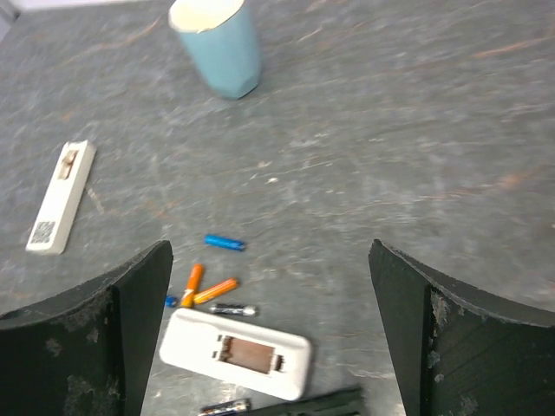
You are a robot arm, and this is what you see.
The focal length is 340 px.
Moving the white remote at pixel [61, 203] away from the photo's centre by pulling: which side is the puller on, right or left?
Left.

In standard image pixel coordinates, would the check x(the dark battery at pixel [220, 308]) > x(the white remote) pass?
Yes.

